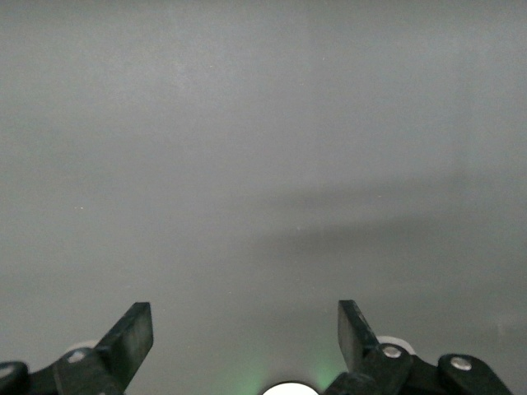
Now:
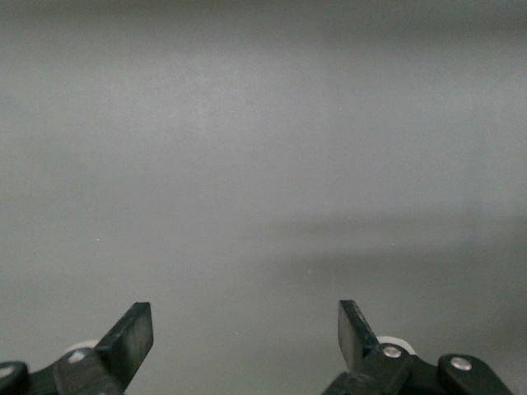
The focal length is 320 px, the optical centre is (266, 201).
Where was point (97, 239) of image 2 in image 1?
[81, 207]
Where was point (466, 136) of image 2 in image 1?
[451, 83]
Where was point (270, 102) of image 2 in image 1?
[250, 54]
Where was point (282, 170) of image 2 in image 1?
[267, 126]
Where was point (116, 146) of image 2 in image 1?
[91, 109]
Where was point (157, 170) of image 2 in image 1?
[137, 132]
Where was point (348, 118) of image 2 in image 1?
[332, 69]
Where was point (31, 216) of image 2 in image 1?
[9, 187]
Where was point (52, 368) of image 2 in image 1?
on the gripper
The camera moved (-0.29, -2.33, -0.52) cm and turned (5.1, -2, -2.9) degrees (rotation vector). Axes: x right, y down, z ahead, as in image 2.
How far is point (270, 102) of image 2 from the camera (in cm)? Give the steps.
Match in image 1: (250, 54)
Lens distortion: small
Without the rotation = (250, 54) rotated by (-5.1, 2, 2.9) degrees = (268, 87)
Disparity in y = 87 - 102 = -15 px
Pixels from centre = 87 - 201 = -114 px
Depth = (focal length × move down - pixels from centre × move ahead) / disparity = (320 × (-2.33) - (-114) × (-0.52)) / (-15) = (-745.6 - 59.28) / (-15) = -804.88 / (-15) = 53.7 cm
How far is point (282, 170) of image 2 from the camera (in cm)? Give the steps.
Match in image 1: (267, 126)
Lens distortion: small
Without the rotation = (267, 126) rotated by (-5.1, 2, 2.9) degrees = (281, 156)
Disparity in y = 156 - 170 = -14 px
Pixels from centre = 156 - 201 = -45 px
Depth = (focal length × move down - pixels from centre × move ahead) / disparity = (320 × (-2.33) - (-45) × (-0.52)) / (-14) = (-745.6 - 23.4) / (-14) = -769 / (-14) = 54.9 cm
